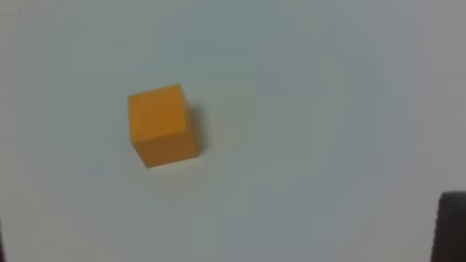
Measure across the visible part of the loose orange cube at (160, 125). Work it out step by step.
True size ≈ 5.3 cm
Edge pixels: (153, 90), (169, 162)
Size in pixels = sqrt((169 - 153)^2 + (162 - 90)^2) = 74 px
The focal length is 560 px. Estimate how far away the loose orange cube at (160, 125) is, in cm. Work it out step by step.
Depth = focal length * true size / size in pixels = 560 * 5.3 / 74 = 40.1 cm
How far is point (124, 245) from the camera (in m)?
0.37
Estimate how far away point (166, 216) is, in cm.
38.2
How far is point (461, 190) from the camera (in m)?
0.35
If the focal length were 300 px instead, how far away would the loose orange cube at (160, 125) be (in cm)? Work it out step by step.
Depth = focal length * true size / size in pixels = 300 * 5.3 / 74 = 21.5 cm
